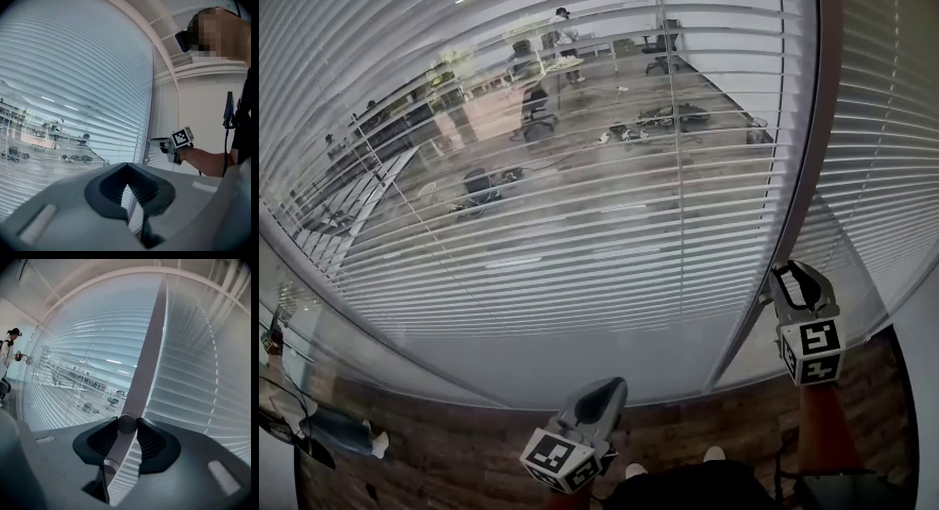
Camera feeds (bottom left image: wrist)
<question>What's the straight distance from the post near [149, 347] over to the spot at pixel [104, 333]?</question>
<answer>About 0.175 metres.</answer>
<question>Tell me how far into the scene the spot at pixel [190, 373] sits, measured from the camera.</question>
<answer>About 0.126 metres.</answer>
<question>Does the post near [149, 347] lie beyond 0.05 metres of the camera?</question>
<answer>Yes.</answer>
<question>Between the spot at pixel [116, 384] and the spot at pixel [66, 418], which is at greater depth?</question>
<answer>The spot at pixel [66, 418].</answer>
<question>The spot at pixel [104, 333]: how much farther than the spot at pixel [96, 401]?</question>
<answer>About 0.027 metres.</answer>
<question>how far behind the spot at pixel [159, 416], depth-wise, is the spot at pixel [60, 374]?</question>
<answer>About 0.116 metres.</answer>
